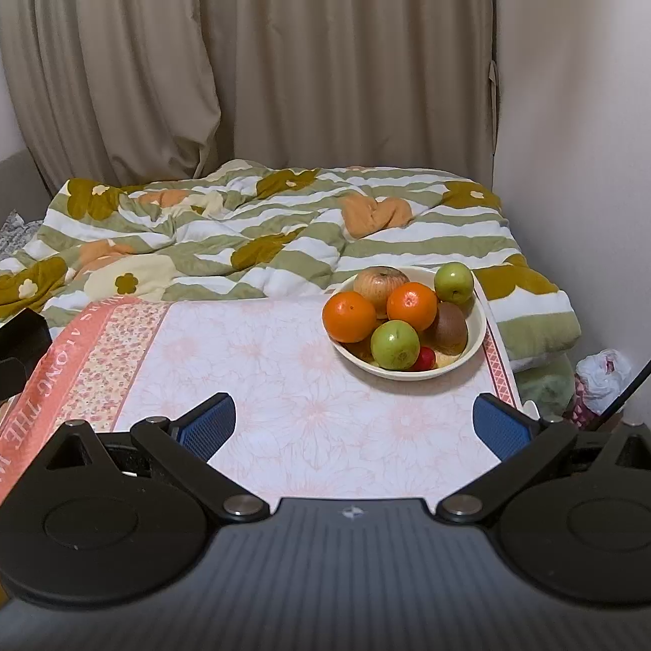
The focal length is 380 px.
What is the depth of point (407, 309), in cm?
41.5
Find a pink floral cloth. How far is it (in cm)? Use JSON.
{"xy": [271, 391], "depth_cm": 42.1}
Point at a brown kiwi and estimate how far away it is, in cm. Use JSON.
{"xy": [450, 322], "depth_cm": 43.6}
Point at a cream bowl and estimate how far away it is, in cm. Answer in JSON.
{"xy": [476, 346], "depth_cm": 41.1}
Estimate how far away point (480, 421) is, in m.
0.13
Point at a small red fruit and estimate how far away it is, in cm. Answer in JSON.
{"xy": [426, 358], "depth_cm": 41.1}
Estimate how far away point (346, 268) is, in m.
0.94
